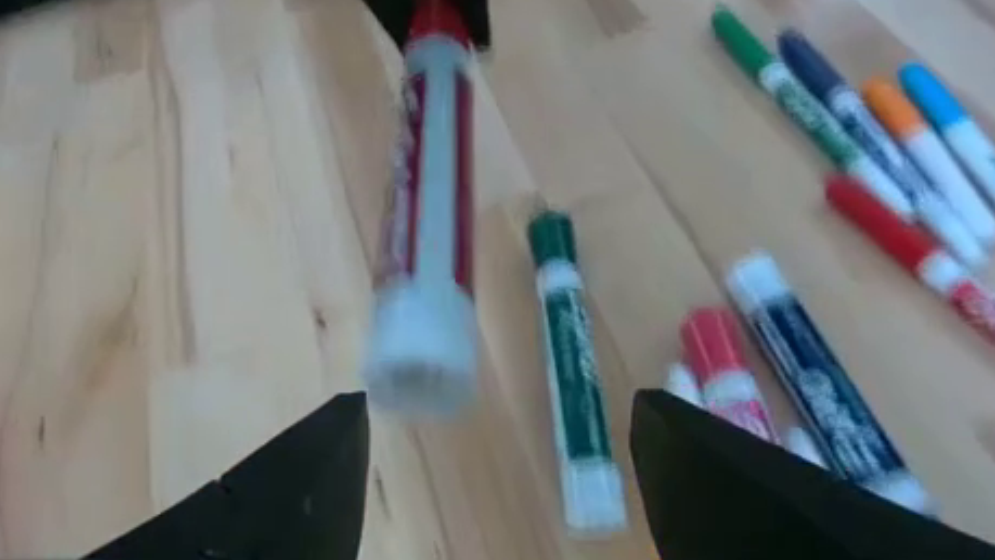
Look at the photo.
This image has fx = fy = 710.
Relative to the gripper's fingertips, the teal marker seen at x=757, y=61 is positioned 5.0 inches right, 2.0 inches up and 8.9 inches forward.
Judging by the wrist camera, the tool tip reaches alignment with the green marker seen at x=595, y=495 by moving down.
Straight-line range from the fingertips to the red cap seen at x=898, y=235: 8.2 inches.
The range from the camera to the green marker seen at x=595, y=495 is 8.1 inches.
The green marker seen at x=595, y=495 is positioned to the gripper's right.
